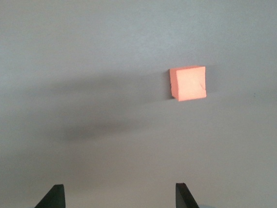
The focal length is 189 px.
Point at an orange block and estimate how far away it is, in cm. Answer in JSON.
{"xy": [188, 83], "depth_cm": 38.7}
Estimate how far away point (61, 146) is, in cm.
46.7
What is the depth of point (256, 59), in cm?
42.1
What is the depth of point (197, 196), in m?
0.526
